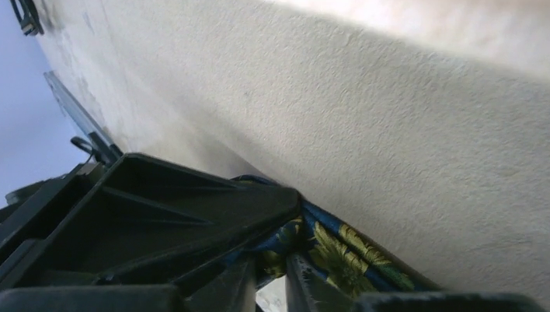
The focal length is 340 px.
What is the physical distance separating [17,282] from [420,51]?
0.128 metres

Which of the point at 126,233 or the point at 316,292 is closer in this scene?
the point at 316,292

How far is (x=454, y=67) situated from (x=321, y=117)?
0.048 metres

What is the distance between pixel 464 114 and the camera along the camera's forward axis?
7.7 cm

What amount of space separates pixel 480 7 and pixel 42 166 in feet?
2.655

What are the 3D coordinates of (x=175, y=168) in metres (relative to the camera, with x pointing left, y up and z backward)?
(0.044, -0.006, -0.149)

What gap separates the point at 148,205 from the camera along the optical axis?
13.4cm

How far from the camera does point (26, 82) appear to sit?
0.592 meters

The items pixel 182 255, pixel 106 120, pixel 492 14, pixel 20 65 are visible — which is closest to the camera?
pixel 492 14

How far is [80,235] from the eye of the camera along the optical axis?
0.122 metres

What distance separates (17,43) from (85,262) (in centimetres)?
60.2

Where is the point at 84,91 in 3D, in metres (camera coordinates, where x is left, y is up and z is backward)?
(0.247, 0.083, -0.438)

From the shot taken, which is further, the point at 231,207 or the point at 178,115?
the point at 178,115

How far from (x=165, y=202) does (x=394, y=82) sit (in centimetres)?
10.4

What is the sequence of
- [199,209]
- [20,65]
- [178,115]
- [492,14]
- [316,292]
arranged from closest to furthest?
[492,14] → [316,292] → [199,209] → [178,115] → [20,65]

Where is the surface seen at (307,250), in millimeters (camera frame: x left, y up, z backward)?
(-14, -40, -143)

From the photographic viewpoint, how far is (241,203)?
0.465ft

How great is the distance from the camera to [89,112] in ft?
1.614

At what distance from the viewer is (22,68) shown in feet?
1.894

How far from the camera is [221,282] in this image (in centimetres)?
9.4

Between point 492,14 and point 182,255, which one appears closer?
point 492,14

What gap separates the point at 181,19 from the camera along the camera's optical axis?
0.157 meters
